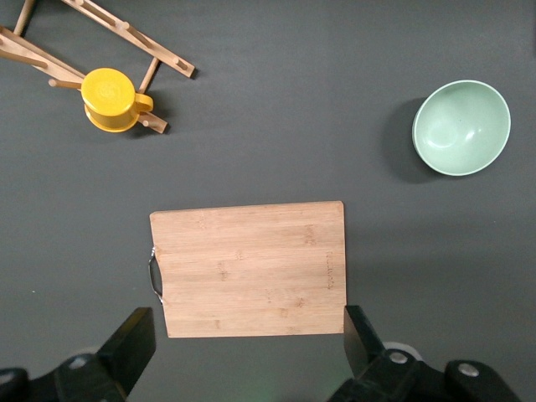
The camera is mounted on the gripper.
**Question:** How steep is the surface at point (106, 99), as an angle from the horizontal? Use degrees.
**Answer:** 28

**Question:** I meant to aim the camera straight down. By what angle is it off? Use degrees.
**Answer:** 10

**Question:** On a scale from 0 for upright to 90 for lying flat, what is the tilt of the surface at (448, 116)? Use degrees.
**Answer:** 75

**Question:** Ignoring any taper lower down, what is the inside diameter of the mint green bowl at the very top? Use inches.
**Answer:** 4.8

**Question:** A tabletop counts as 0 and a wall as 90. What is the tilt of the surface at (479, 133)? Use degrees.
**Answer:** 53

